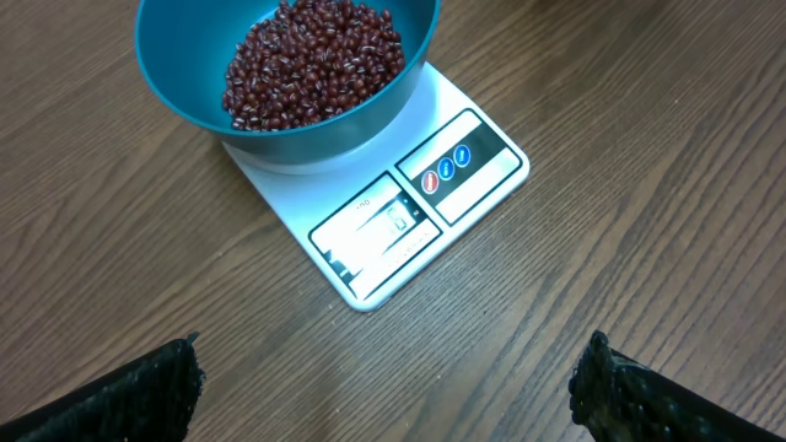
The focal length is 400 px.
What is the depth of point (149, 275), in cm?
27.4
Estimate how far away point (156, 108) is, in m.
0.32
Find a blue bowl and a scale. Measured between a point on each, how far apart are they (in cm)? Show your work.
Blue bowl: pixel (189, 30), depth ≈ 24.8 cm
Scale: pixel (375, 206), depth ≈ 25.7 cm
Difference in the image plane ≈ 16.1 cm
Depth difference = 25.7 - 24.8 = 0.9 cm
Distance = √(difference in the image plane² + depth difference²) = √(16.1² + 0.9²) = 16.1 cm
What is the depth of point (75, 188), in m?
0.30
